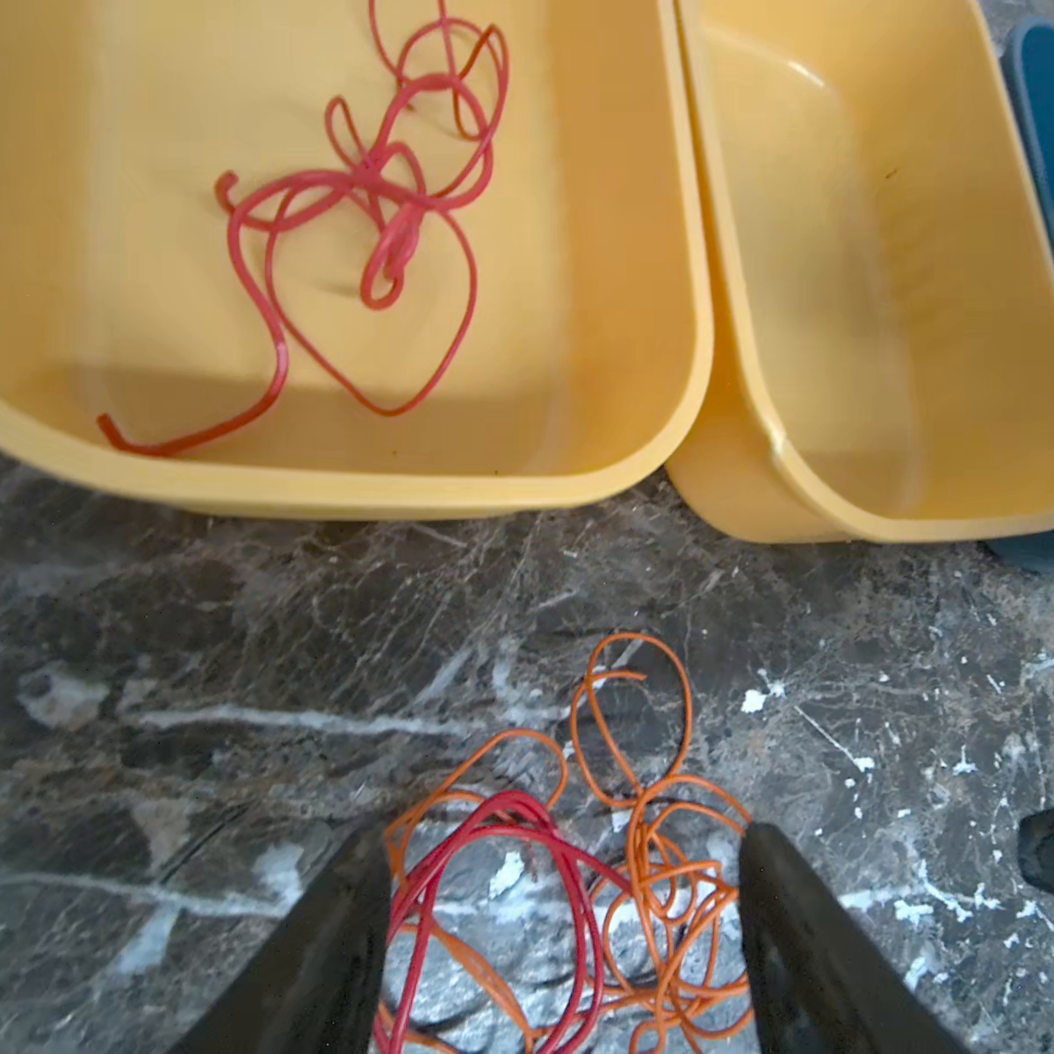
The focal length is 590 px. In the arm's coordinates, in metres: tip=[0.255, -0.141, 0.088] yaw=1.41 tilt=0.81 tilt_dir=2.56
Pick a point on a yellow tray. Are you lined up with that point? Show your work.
Yellow tray: at (34, 133)
Going straight down, the gripper lands at: (442, 794)
Offset right in the picture ≈ -0.108 m
Offset up in the picture ≈ 0.143 m
Picture right, in the arm's axes = (cos(yaw), sin(yaw)) = (cos(1.41), sin(1.41)) = (0.160, 0.987)
Picture up, in the arm's axes = (-sin(yaw), cos(yaw)) = (-0.987, 0.160)
Move = offset right × picture right + offset up × picture up = -0.108 × (0.160, 0.987) + 0.143 × (-0.987, 0.160) = (-0.158, -0.084) m
New position = tip + move = (0.255, -0.141) + (-0.158, -0.084) = (0.097, -0.225) m
Distance to move = √((-0.158)² + (-0.084)²) = 0.179 m
Lined up (within 0.02 m)? 0.179 ≥ 0.02, so no
